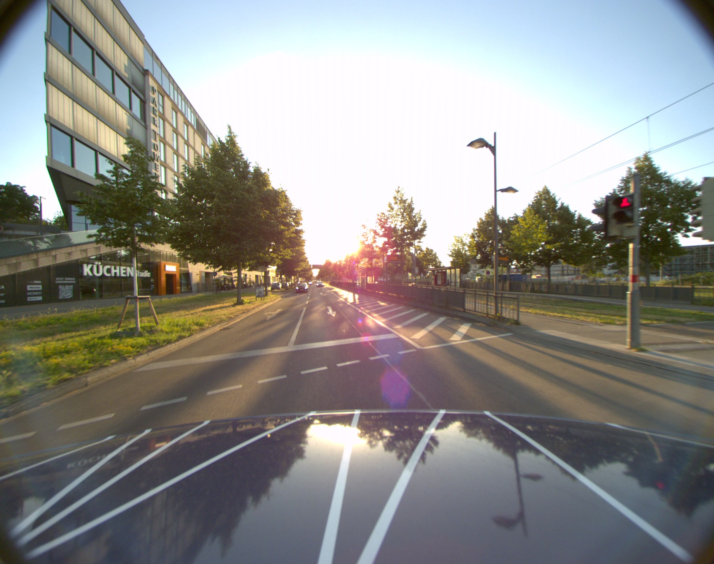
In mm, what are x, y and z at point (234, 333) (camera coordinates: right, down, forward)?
(-4507, 1760, 9078)

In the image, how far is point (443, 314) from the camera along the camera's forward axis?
10781mm

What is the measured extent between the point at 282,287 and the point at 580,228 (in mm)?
48156

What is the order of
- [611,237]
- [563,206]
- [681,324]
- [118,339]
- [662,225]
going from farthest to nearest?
[563,206] > [662,225] > [681,324] > [118,339] > [611,237]

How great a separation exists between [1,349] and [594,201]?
38.4m

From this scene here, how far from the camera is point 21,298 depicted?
53.5 ft

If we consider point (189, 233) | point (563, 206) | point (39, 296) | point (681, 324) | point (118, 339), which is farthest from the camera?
point (563, 206)

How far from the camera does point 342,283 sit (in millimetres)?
58229

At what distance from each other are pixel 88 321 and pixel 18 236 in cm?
1735

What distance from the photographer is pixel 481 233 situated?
41.9 metres

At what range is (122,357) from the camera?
5.44m

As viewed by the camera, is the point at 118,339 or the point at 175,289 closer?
the point at 118,339

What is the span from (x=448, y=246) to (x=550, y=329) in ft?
84.4

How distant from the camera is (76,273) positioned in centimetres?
1981

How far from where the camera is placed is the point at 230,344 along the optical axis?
7379 mm

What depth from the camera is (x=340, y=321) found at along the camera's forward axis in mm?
10738

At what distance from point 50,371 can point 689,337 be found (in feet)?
46.4

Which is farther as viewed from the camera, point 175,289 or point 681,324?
point 175,289

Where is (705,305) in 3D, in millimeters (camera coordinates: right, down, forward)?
(16532, 976, 11949)

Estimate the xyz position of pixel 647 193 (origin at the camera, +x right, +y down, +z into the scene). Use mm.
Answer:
(24499, -7729, 21247)

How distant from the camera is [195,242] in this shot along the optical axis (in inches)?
599

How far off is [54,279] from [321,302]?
19231 millimetres

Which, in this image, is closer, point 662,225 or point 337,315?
point 337,315
